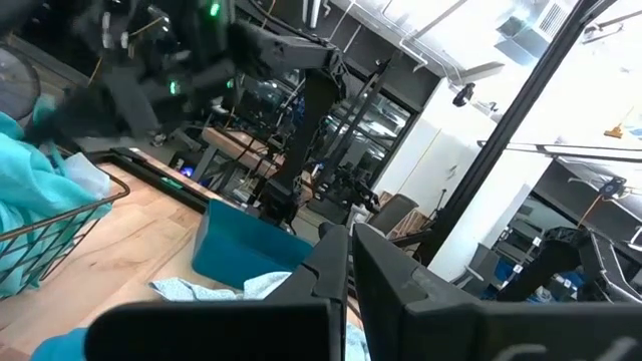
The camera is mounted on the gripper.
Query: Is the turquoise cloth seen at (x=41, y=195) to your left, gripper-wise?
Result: Yes.
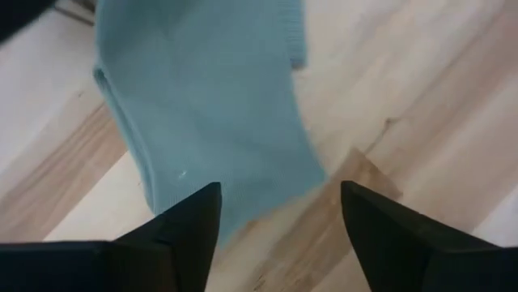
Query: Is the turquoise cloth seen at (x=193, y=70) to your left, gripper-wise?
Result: Yes.
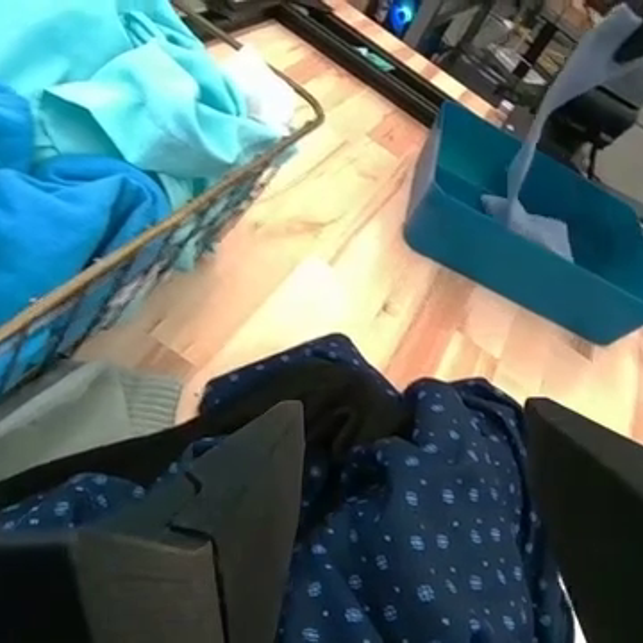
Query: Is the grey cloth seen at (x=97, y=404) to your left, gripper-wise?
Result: Yes.
